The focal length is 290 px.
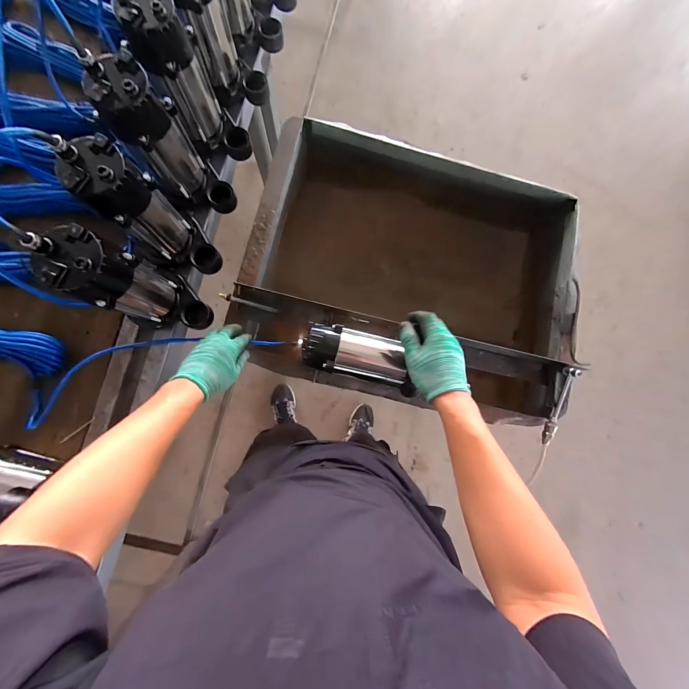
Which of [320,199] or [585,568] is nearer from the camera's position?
[320,199]

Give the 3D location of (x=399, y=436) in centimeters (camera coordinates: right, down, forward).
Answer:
(26.9, 45.3, 142.9)

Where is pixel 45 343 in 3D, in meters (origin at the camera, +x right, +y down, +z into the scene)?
(-0.565, -0.002, 0.549)

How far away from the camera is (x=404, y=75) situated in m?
1.715

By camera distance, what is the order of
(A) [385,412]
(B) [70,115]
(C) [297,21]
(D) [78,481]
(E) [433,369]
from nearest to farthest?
(D) [78,481] → (E) [433,369] → (B) [70,115] → (A) [385,412] → (C) [297,21]

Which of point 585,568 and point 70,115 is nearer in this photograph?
point 70,115

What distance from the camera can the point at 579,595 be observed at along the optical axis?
0.988 feet

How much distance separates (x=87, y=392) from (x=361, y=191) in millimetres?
785

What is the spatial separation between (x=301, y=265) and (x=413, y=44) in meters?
1.825

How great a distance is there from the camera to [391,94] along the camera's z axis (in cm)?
172.8

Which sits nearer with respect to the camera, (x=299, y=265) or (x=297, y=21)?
(x=299, y=265)

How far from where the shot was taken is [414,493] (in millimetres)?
468

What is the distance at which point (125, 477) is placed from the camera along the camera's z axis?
0.320 metres

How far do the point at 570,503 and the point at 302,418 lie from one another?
1569 millimetres

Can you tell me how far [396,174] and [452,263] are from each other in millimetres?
268

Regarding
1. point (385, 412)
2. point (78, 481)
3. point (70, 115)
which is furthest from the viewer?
point (385, 412)

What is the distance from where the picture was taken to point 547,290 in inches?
29.67

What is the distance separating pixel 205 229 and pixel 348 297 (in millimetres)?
400

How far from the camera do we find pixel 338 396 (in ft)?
4.703

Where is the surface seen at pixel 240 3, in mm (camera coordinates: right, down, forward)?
(-220, -723, 616)

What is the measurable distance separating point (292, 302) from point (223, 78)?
0.496 m

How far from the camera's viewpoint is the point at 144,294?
0.534 meters

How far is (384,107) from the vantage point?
1.717 metres
